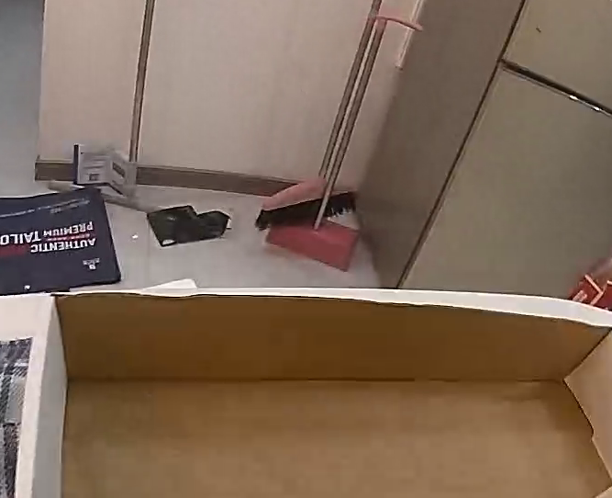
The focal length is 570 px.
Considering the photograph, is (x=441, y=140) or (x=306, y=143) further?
(x=306, y=143)

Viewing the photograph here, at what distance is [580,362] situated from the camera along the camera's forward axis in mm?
242

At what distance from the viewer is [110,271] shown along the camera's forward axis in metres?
1.272

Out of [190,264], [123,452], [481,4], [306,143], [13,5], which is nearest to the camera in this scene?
[123,452]

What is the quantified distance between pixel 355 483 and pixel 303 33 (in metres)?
1.378

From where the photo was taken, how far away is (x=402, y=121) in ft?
4.817

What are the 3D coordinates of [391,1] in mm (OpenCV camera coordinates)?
(232, -659, 1375)

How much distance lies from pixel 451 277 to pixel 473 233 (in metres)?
0.137

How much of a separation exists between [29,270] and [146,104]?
537 mm

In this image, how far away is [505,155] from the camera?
3.834ft

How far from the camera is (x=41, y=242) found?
4.205ft

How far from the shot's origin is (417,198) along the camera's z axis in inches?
53.18

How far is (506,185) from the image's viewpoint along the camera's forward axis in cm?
121.8

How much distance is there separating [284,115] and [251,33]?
0.256 meters

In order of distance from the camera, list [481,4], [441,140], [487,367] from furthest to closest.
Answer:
[441,140]
[481,4]
[487,367]

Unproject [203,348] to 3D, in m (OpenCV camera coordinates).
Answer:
(-0.033, 0.032, 0.177)

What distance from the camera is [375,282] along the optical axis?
1.506 m

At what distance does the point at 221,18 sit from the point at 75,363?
4.366ft

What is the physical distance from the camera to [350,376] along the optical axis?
205 millimetres

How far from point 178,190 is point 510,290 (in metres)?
0.952

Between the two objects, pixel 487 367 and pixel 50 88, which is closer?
pixel 487 367

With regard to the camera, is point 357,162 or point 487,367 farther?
point 357,162

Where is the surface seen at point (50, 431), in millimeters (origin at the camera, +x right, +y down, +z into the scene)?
(-68, 47, 134)
